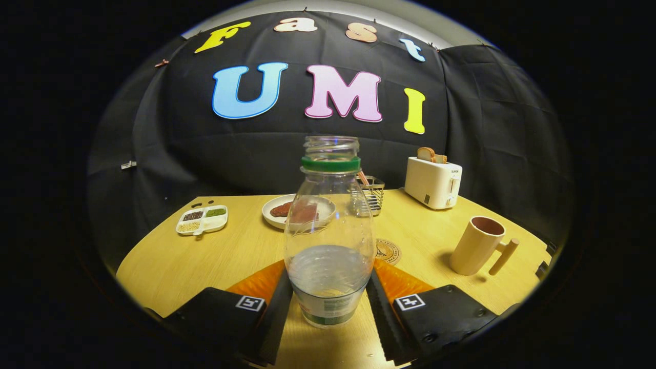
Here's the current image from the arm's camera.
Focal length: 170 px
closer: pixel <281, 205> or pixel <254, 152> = pixel <281, 205>
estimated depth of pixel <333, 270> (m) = 0.088
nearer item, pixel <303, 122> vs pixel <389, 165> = pixel <303, 122>
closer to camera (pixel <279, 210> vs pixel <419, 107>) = pixel <279, 210>
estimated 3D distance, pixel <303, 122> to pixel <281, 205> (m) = 0.364
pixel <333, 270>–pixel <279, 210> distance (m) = 0.380
